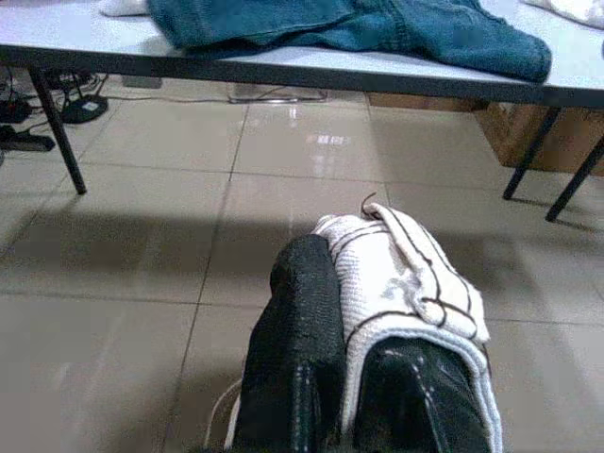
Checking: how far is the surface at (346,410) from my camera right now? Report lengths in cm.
Approximately 6.1 centimetres.
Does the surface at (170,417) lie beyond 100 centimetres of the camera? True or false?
false
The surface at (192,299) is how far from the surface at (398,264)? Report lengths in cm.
Just about 95.0 centimetres.
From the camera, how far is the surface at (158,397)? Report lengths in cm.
Close to 80.3 centimetres.
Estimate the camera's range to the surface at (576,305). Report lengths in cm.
Roughly 104.2 centimetres.
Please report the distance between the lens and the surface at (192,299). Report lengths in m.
Roughly 0.962 metres from the viewpoint.
